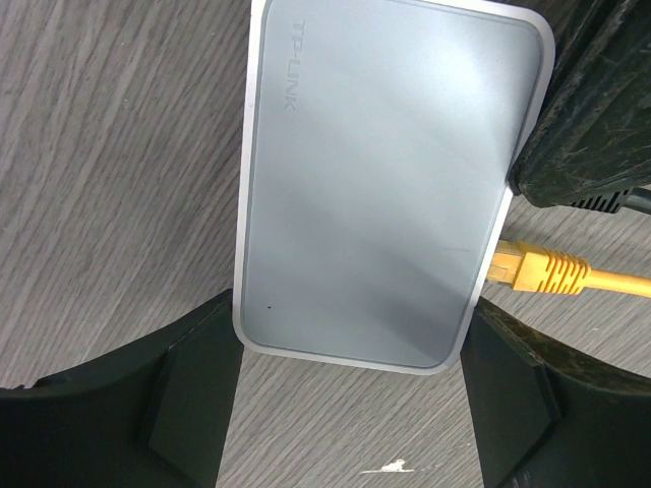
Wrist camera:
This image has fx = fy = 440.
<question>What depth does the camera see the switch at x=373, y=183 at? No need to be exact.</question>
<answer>11 centimetres</answer>
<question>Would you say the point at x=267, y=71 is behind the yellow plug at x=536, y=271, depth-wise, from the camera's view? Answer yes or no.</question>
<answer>No</answer>
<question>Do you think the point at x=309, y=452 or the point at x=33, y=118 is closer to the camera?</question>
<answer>The point at x=33, y=118</answer>
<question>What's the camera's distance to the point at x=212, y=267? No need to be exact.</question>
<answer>15 centimetres</answer>
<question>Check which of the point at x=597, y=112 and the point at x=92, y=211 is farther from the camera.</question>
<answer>The point at x=92, y=211</answer>
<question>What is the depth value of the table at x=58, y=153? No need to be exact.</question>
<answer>13 centimetres</answer>
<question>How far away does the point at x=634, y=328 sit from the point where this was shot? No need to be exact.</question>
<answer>16 centimetres</answer>
